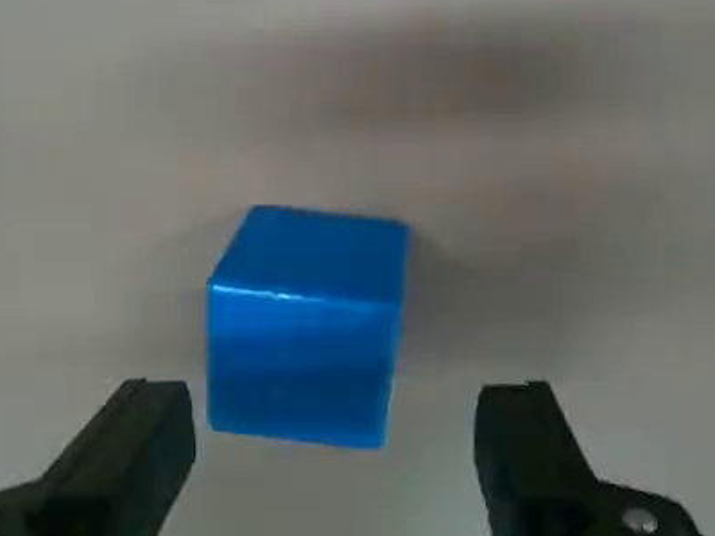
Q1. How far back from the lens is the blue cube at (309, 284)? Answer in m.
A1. roughly 0.174 m

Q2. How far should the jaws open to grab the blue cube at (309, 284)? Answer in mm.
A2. roughly 48 mm

